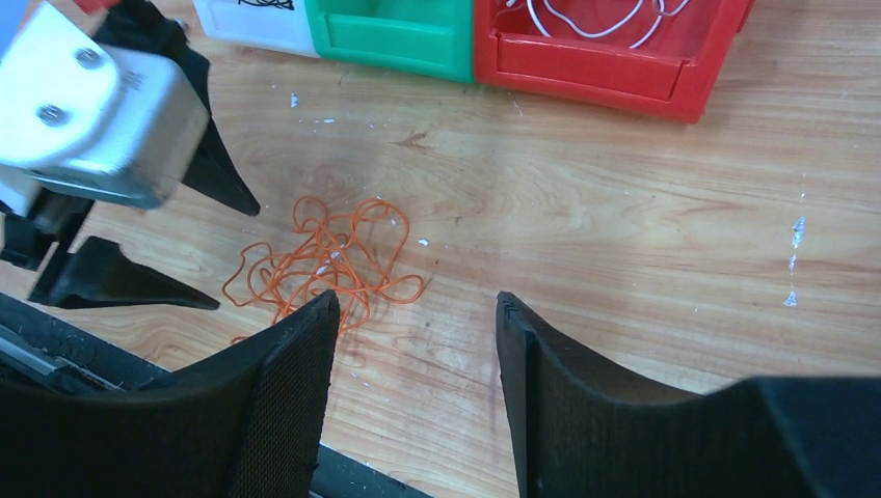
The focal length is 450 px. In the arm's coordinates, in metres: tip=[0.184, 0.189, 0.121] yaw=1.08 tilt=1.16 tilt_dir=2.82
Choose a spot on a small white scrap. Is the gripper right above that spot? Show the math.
Small white scrap: pixel (799, 223)
Spot straight below the gripper: (501, 330)
Gap right in the picture ≈ 0.145 m
Gap up in the picture ≈ 0.045 m
Picture right, in the arm's axes = (cos(yaw), sin(yaw)) = (cos(1.08), sin(1.08)) = (0.471, 0.882)
Picture up, in the arm's axes = (-sin(yaw), cos(yaw)) = (-0.882, 0.471)
Move = gap right * picture right + gap up * picture up = 0.145 * (0.471, 0.882) + 0.045 * (-0.882, 0.471) = (0.029, 0.149) m
New position = tip + move = (0.184, 0.189) + (0.029, 0.149) = (0.213, 0.338) m
Length of the move = sqrt(0.029^2 + 0.149^2) = 0.152 m
Lined up (within 0.02 m)? 0.152 >= 0.02, so no
